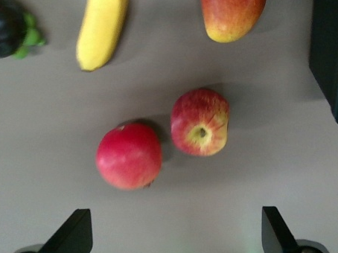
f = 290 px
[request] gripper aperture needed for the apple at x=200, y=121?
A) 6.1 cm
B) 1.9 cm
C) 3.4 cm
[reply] A
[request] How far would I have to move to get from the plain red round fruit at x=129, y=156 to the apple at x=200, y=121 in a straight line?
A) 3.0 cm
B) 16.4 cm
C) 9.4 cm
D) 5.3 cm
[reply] C
